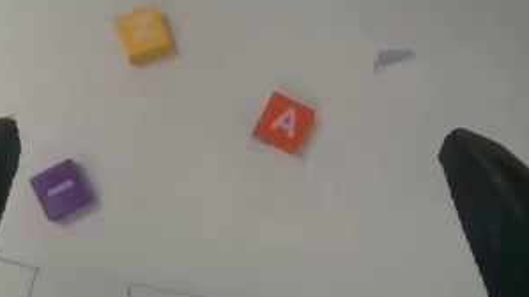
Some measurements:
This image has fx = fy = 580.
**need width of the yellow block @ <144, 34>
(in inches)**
About 1.2 inches.

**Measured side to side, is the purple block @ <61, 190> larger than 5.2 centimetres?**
Nope.

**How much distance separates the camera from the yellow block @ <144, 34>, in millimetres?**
About 375 millimetres.

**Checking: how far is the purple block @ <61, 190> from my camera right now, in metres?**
About 0.359 metres.

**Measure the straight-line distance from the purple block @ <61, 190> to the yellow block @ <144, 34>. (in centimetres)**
About 11.4 centimetres.

